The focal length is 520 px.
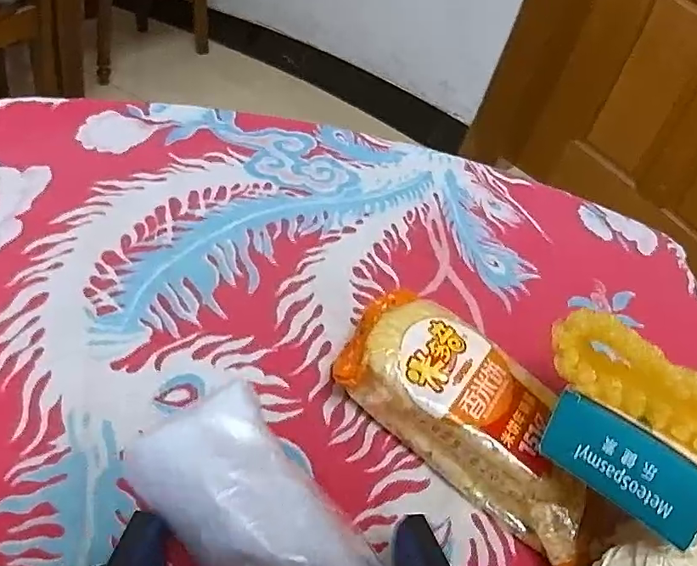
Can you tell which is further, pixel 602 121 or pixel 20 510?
pixel 602 121

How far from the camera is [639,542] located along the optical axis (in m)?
0.109

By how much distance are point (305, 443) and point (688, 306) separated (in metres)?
0.252

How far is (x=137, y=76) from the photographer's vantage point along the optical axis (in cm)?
143.7

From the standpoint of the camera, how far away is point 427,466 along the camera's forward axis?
148 millimetres

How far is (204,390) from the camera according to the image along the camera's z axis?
0.478 feet

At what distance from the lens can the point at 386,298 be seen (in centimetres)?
17.2

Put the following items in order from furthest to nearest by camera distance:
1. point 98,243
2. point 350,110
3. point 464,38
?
1. point 350,110
2. point 464,38
3. point 98,243

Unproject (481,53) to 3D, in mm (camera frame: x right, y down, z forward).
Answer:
(353, -607, 1249)

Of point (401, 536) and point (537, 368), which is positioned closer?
point (401, 536)

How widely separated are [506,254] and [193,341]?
0.147 metres

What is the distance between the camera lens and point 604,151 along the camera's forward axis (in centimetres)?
134.5

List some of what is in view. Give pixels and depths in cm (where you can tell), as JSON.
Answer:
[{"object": "yellow knobbly ring", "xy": [687, 402]}, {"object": "white plastic packet", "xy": [261, 528], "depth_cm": 9.6}, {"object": "orange cracker pack", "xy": [457, 419], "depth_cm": 13.7}, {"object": "teal box", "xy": [626, 475], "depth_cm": 10.7}]

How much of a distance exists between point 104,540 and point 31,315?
0.080 meters

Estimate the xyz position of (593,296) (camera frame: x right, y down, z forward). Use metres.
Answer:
(0.119, 0.002, 0.236)

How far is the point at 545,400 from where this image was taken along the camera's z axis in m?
0.152

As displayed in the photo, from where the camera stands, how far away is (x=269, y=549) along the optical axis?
3.66 inches

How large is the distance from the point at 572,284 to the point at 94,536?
0.734 feet
